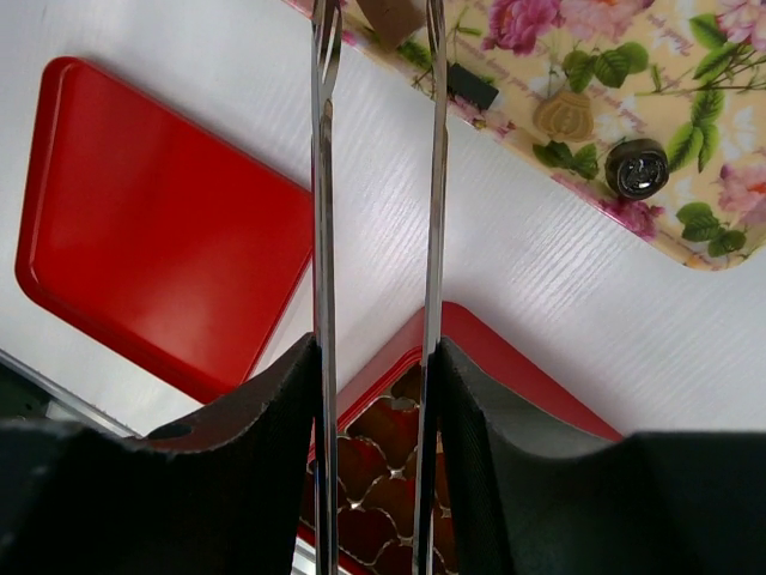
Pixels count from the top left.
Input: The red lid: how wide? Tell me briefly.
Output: 0.190 meters or so.
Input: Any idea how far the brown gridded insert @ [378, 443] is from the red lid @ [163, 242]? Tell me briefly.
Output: Around 0.192 meters.
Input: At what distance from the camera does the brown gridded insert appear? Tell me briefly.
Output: 0.288 meters, roughly.
